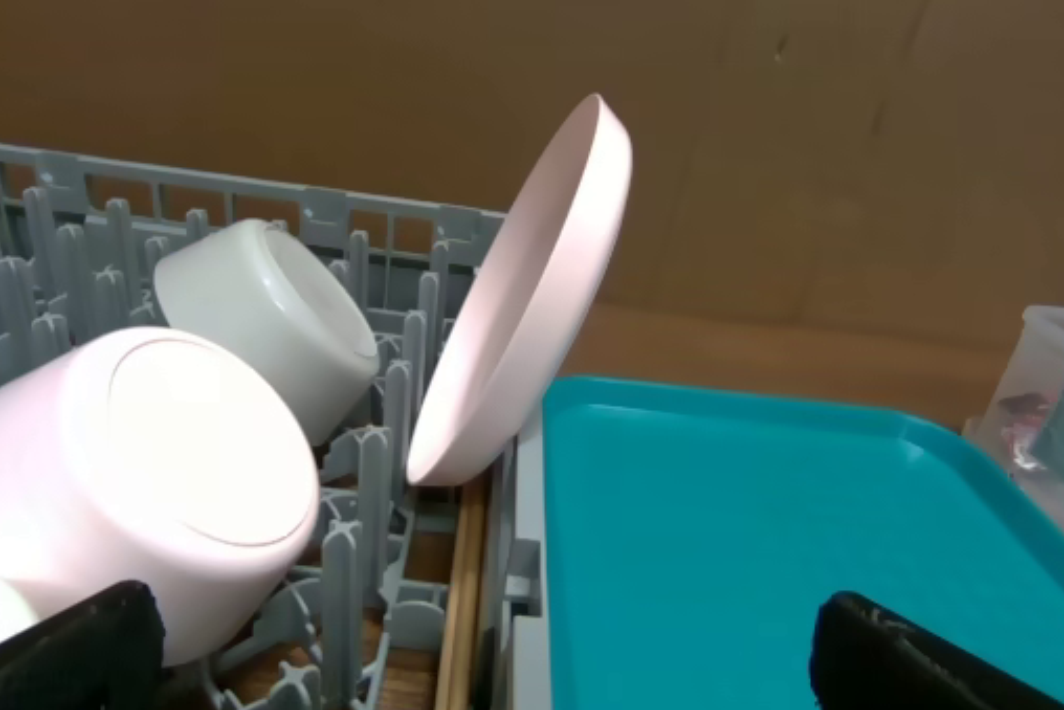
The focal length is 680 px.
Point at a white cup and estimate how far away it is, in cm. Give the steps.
Position in the image: (248, 292)
Opposite edges: (191, 245), (365, 393)
Apparent size = sqrt((365 - 191)**2 + (393 - 245)**2) = 228 px
Physical size ~ 10.2 cm
Depth = focal length * physical size / apparent size = 680 * 10.2 / 228 = 30.4 cm
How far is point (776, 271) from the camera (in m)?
0.605
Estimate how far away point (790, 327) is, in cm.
62.7
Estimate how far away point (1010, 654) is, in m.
0.317
